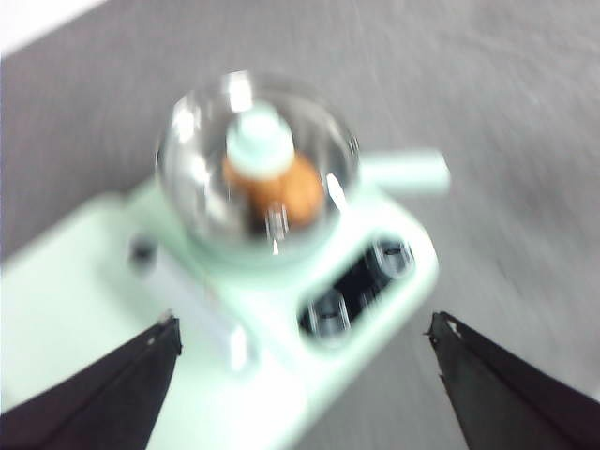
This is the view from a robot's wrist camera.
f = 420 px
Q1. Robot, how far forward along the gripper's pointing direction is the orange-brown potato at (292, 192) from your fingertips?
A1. 20.5 centimeters

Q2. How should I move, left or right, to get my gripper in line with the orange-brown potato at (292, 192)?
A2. Left

